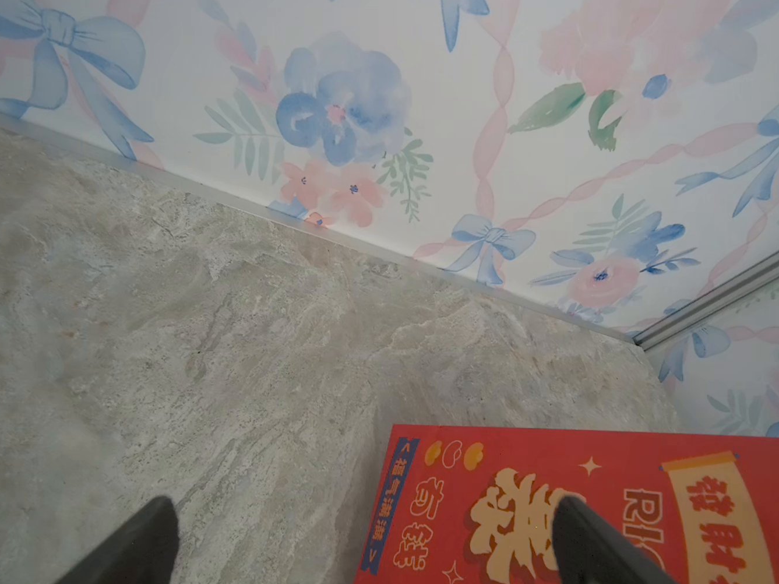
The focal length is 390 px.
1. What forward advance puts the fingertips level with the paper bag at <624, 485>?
Approximately 0.089 m.
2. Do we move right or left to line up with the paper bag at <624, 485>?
Right.
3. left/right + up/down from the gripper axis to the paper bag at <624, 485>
Right by 0.146 m, down by 0.103 m.
